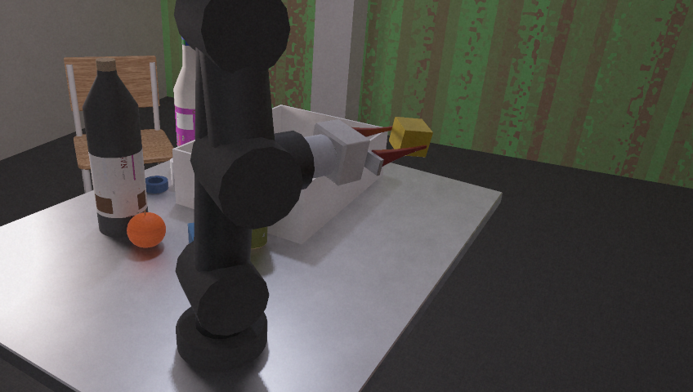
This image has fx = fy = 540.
[request] How far away from the viewer does the block located at column 410, row 135 sit? A rough figure will do.
[reply] About 0.74 m
[request] Work out how far the bottle located at column 114, row 150 is from the camera's viewpoint. A rough figure will do.
[reply] About 0.91 m
[request] how much further back is the spot at column 185, row 340 compared to the spot at column 214, row 147
A rough figure will do.
[reply] About 0.13 m
[request] depth check: the spot at column 225, row 286 vs the spot at column 120, row 173, which is farther
[reply] The spot at column 120, row 173
[request] Who's closer to the camera, the spot at column 149, row 229 or the spot at column 434, row 211?
[reply] The spot at column 149, row 229
[request] Taking 0.5 m as the threshold, is the spot at column 105, row 207 beyond it from the camera?
[reply] Yep
[request] Please estimate how far the block located at column 410, row 135 lies from the spot at column 120, row 173. A rough figure will do.
[reply] About 0.51 m
